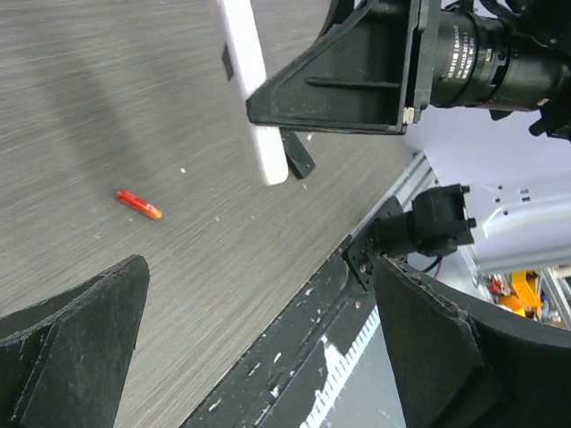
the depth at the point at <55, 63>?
33.4cm
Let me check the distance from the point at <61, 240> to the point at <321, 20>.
58.9cm
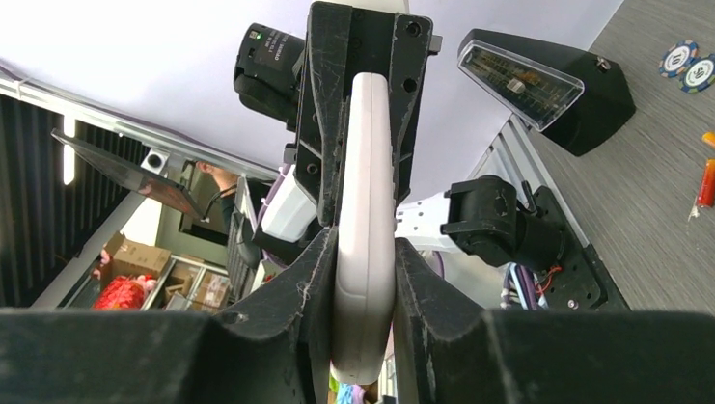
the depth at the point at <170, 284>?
394.7cm
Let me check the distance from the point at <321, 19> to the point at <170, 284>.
419.8cm
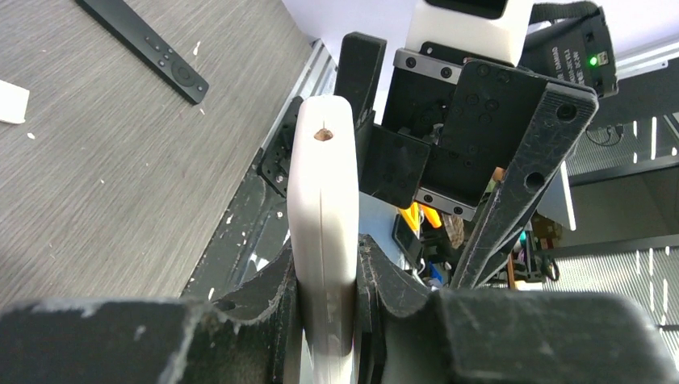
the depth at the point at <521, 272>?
283.5cm
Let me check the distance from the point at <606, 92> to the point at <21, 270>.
42.7cm
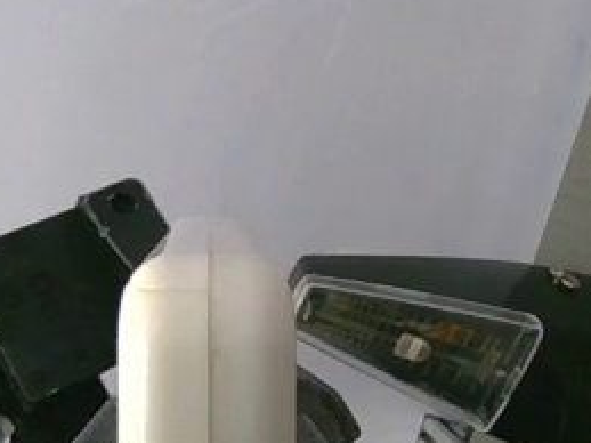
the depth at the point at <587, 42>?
78.8cm
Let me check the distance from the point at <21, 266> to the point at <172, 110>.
46.3cm
